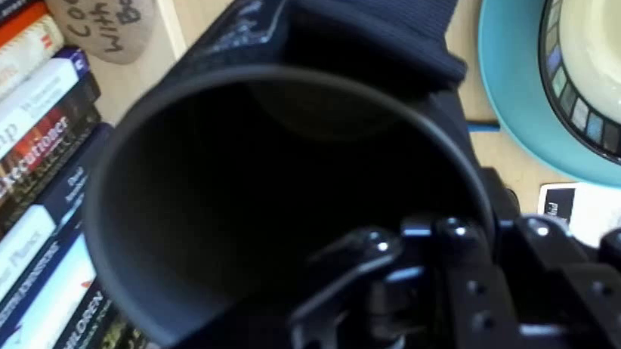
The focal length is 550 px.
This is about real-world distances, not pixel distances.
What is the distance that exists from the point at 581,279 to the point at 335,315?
46 millimetres

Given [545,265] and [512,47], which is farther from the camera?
[512,47]

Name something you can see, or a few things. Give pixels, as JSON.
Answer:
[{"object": "cup", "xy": [236, 31]}]

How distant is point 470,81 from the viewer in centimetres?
38.2

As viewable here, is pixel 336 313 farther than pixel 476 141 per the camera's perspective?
No

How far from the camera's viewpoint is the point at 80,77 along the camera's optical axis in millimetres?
385

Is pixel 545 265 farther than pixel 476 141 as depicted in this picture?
No

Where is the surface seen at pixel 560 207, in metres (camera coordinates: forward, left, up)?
(0.434, -0.203, -0.027)

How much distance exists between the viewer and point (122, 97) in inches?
16.22

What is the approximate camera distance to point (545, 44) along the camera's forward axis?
1.007 feet

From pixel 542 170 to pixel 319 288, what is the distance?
1.177 ft

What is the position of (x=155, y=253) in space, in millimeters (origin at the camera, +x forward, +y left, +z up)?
(177, 47, -24)

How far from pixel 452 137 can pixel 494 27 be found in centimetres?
26.0

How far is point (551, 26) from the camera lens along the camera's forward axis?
306 mm

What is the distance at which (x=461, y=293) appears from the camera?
95 millimetres

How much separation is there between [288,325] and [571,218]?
1.331 feet

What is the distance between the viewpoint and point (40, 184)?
354 millimetres

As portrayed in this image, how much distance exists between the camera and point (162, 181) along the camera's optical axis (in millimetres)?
184
